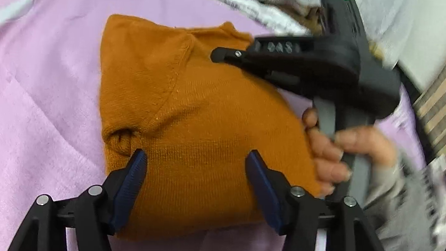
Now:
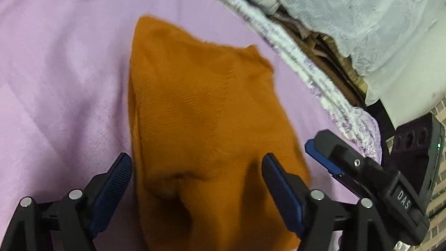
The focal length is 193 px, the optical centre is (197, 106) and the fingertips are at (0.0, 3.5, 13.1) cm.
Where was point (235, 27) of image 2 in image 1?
[221, 14]
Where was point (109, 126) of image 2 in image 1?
[95, 101]
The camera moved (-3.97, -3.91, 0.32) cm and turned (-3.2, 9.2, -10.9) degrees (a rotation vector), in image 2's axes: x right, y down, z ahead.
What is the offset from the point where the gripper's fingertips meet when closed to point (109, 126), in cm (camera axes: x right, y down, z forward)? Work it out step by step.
In image 1: (95, 101)
Lens distortion: large, but it mostly cancels out here
Corrected for the turn = (95, 101) rotated by (3.2, -9.2, 10.9) degrees = (55, 65)
Shift in y = 65 - 126 = -61 px
Pixels from centre = 65 - 106 = -41 px
Depth = (focal length · move down - pixels from centre · move ahead) / shift = (193 · (-3.91) - (-41) · 0.32) / (-61) = (-754.63 - (-13.12)) / (-61) = -741.51 / (-61) = 12.2 cm
Right of the camera ≈ -6.1 cm
Down from the camera ≈ 1.4 cm
From the fingertips = (right, down, depth) - fingertips = (-6.1, 1.4, 12.2) - (0.0, 3.5, 13.1) = (-6.1, -2.1, -0.9) cm
Between the fingers? no
